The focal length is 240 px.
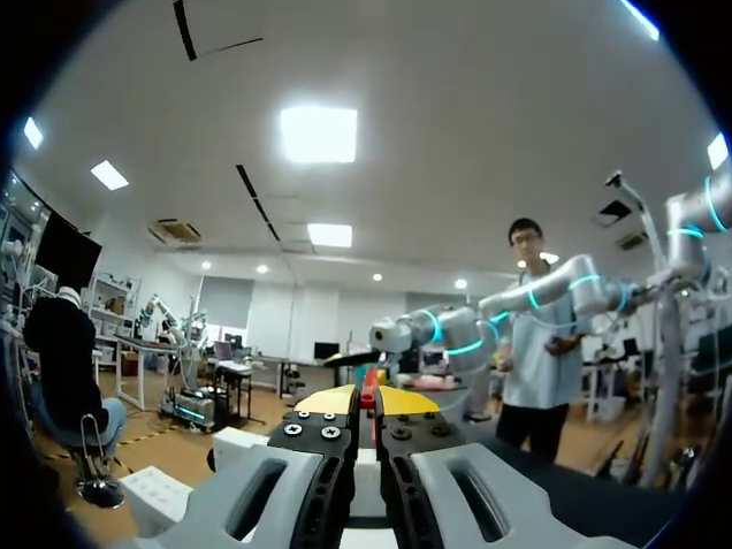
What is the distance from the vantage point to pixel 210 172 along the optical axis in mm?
2054

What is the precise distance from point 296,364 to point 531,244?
174.21 inches

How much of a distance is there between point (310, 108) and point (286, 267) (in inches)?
137.32

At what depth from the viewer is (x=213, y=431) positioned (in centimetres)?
181.2

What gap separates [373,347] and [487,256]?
4009 millimetres

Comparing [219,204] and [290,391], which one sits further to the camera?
[290,391]

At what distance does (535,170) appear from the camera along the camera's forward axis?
1.86 m

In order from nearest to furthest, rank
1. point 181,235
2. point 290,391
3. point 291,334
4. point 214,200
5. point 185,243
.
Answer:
point 214,200
point 181,235
point 185,243
point 290,391
point 291,334

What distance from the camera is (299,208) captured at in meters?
2.87

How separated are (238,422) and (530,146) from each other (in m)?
4.31

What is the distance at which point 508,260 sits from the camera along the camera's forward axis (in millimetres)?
4072

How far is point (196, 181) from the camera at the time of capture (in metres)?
2.15

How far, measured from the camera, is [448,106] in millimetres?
1417

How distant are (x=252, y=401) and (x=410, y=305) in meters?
4.00

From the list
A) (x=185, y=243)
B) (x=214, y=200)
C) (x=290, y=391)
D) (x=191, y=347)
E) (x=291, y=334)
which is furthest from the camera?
(x=291, y=334)

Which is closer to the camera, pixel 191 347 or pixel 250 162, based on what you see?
pixel 250 162

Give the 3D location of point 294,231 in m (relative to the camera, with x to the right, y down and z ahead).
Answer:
(-1.049, -0.625, 3.421)

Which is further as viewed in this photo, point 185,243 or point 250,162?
point 185,243

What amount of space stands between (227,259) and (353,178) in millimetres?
3252

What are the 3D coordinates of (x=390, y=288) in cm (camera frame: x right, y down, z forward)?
(57.5, 32.2, 565.4)

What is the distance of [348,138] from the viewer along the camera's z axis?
1772 mm

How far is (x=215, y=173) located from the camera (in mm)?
2090

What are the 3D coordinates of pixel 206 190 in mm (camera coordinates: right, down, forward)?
(-1911, -1021, 2346)
